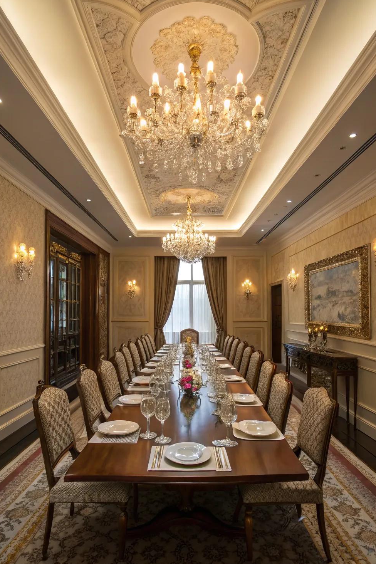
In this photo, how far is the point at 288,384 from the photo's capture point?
2.39m

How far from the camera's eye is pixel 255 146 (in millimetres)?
2777

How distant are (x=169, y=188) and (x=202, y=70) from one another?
271cm

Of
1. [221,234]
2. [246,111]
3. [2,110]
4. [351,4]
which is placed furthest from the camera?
[221,234]

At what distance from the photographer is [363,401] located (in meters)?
4.07

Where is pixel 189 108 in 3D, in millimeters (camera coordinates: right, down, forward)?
(10, -1336, 2647)

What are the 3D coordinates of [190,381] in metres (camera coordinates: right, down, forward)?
(0.02, 0.75, 2.59)

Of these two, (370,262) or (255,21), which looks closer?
(255,21)

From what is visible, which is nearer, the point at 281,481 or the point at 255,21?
the point at 281,481

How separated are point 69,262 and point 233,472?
5851mm

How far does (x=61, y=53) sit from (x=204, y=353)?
10.5 ft

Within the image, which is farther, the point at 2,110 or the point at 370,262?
the point at 370,262

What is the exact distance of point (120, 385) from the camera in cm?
356

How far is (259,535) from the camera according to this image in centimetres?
205

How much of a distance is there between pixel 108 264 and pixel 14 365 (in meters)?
4.58

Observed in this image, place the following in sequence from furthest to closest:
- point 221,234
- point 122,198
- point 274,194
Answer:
point 221,234 → point 122,198 → point 274,194

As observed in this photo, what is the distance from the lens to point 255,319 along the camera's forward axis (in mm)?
8528

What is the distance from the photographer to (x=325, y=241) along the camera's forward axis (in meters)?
5.28

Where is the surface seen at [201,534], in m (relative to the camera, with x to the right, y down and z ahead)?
(0.08, 1.49, 2.05)

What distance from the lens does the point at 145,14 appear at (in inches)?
89.4

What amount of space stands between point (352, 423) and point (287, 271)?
354 centimetres

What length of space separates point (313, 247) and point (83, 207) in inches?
149

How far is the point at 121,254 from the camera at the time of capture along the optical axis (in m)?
8.54
